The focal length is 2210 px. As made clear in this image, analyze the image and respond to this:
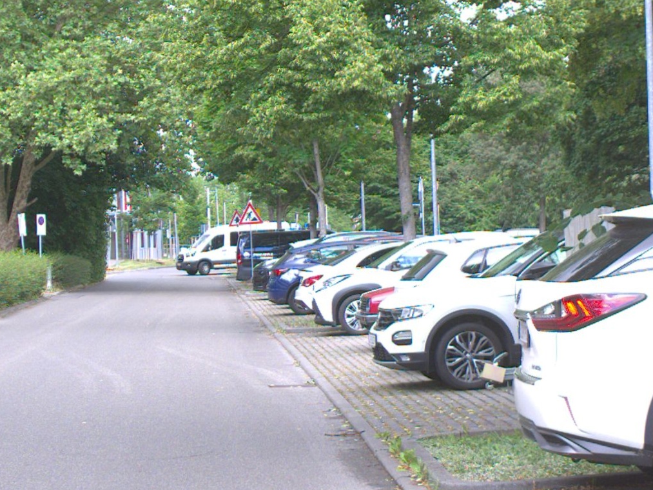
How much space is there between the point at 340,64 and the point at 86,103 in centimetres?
3536

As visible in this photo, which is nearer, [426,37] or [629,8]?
[426,37]

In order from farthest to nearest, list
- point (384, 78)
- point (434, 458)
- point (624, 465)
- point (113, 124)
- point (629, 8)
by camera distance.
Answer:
1. point (113, 124)
2. point (629, 8)
3. point (384, 78)
4. point (434, 458)
5. point (624, 465)

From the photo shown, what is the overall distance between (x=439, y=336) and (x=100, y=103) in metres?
50.2

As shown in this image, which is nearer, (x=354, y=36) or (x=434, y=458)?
(x=434, y=458)

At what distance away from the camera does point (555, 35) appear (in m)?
36.7

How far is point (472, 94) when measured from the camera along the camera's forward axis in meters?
37.6

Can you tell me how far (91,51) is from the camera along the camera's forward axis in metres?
71.1

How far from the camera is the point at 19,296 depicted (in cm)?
4825

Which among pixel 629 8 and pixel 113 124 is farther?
pixel 113 124

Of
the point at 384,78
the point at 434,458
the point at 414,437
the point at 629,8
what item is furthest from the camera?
the point at 629,8

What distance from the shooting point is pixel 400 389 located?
22600 millimetres

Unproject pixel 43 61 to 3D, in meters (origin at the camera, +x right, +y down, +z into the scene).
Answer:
(-9.20, -5.95, 71.68)

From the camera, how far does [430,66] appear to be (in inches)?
1467

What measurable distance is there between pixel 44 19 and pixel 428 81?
35.0 m

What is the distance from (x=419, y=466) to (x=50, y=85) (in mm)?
55603

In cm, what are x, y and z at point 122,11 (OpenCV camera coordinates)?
(-689, -784, 7451)

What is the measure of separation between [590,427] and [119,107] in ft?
199

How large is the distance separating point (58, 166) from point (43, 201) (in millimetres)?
1388

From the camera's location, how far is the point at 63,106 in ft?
230

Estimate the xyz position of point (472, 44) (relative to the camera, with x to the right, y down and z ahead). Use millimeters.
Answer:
(2462, -3340, 37407)

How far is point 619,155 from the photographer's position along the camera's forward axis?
6010cm

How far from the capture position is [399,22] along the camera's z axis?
3714 centimetres
